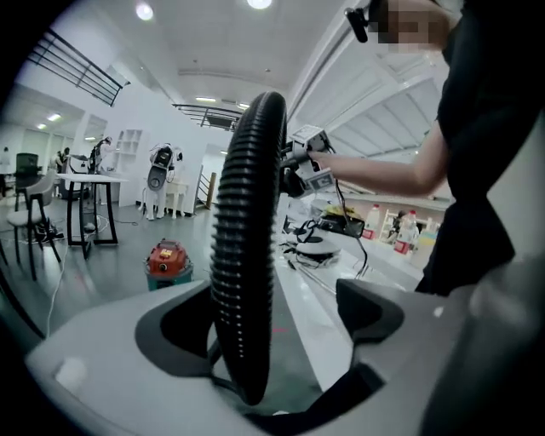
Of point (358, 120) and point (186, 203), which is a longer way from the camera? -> point (186, 203)
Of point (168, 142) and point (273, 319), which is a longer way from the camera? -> point (168, 142)
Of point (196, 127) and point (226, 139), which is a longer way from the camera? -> point (226, 139)
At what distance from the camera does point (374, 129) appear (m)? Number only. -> 0.73
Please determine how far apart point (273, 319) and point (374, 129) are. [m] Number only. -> 1.65
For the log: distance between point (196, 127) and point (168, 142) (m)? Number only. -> 0.79
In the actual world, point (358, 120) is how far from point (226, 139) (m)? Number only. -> 4.76
